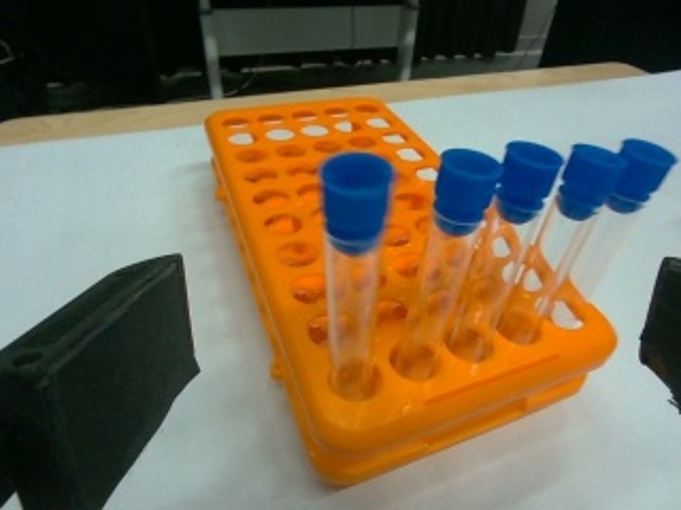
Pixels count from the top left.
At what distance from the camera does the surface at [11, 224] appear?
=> ~11.3in.
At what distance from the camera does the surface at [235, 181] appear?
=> ~9.7in.
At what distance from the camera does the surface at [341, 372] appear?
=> ~5.8in.
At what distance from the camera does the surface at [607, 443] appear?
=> ~7.5in.
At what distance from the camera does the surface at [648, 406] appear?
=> ~8.0in.
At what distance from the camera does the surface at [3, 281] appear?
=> ~9.9in.
